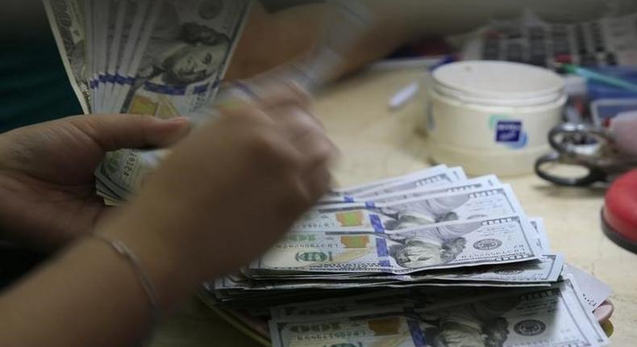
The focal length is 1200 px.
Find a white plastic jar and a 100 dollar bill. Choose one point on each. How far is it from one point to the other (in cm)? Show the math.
White plastic jar: pixel (493, 115), depth ~ 84.8 cm
100 dollar bill: pixel (405, 248), depth ~ 67.4 cm
Gap in the image plane ~ 11.1 cm
Depth gap = 84.8 - 67.4 = 17.4 cm
Straight-line distance = sqrt(gap in the image plane**2 + depth gap**2) = sqrt(11.1**2 + 17.4**2) = 20.6 cm
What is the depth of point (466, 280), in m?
0.629
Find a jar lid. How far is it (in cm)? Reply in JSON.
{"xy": [498, 81], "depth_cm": 88.4}
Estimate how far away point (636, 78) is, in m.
0.940
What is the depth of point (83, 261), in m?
0.538
